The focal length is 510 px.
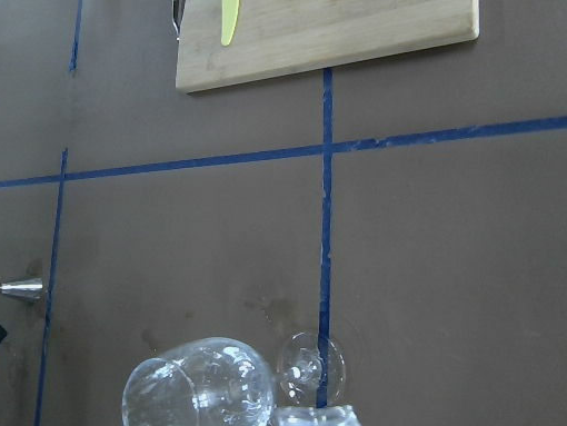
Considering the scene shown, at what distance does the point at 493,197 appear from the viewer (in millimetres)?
417

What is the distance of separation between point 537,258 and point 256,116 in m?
0.302

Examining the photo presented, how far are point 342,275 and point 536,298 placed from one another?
6.24 inches

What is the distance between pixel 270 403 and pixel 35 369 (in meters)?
0.462

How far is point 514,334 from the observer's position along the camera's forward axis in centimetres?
39.7

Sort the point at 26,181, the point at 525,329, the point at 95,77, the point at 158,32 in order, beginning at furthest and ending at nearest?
the point at 26,181, the point at 95,77, the point at 158,32, the point at 525,329

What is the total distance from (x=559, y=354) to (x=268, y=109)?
13.47 inches

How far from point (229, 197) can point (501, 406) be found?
31.6cm

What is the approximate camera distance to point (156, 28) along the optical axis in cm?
64.5

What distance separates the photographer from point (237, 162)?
21.71 inches

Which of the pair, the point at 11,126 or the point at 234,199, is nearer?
the point at 234,199

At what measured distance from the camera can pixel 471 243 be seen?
0.420 m

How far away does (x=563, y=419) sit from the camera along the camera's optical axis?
0.374m

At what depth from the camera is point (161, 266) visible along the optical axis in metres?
0.587

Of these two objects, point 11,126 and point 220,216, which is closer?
point 220,216

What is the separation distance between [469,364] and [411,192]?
14.6 centimetres

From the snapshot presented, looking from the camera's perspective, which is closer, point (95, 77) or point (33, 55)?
point (95, 77)

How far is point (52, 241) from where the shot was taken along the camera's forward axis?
69.2 centimetres

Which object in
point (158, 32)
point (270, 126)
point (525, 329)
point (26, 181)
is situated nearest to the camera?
point (525, 329)

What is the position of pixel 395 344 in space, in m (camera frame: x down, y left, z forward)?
(0.111, -0.095, 0.442)

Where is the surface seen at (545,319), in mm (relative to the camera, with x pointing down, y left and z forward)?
(79, -194, 388)

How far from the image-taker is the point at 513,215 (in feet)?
1.337

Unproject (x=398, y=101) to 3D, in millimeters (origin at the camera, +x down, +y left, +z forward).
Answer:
(-102, -105, 467)
